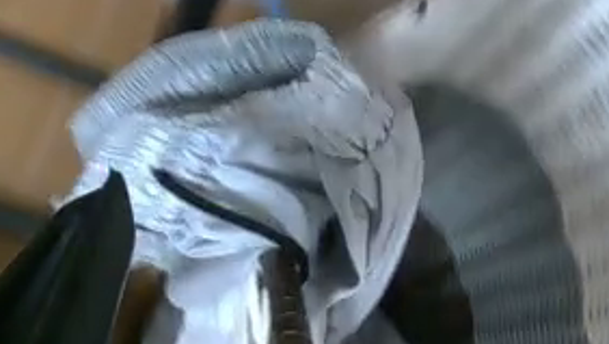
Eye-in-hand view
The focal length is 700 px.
<question>What distance separates point column 597, row 37 from point column 223, row 271?
(A) 31 cm (B) 51 cm (C) 12 cm (D) 19 cm</question>
<answer>(A) 31 cm</answer>
<question>Which is the closer of the two, point column 223, row 271 or point column 415, row 275?
(A) point column 223, row 271 (B) point column 415, row 275</question>
<answer>(A) point column 223, row 271</answer>
<question>Could you estimate how far point column 486, row 135 is from the camera?
(A) 58 cm (B) 41 cm (C) 20 cm (D) 28 cm</question>
<answer>(A) 58 cm</answer>
<question>Where along the depth axis is point column 33, row 61, counting from the camera?
(A) 72 cm (B) 40 cm</question>
<answer>(A) 72 cm</answer>
<question>Compared with point column 597, row 37, is point column 374, row 159 closer to the camera?
(A) Yes (B) No</question>
<answer>(A) Yes</answer>
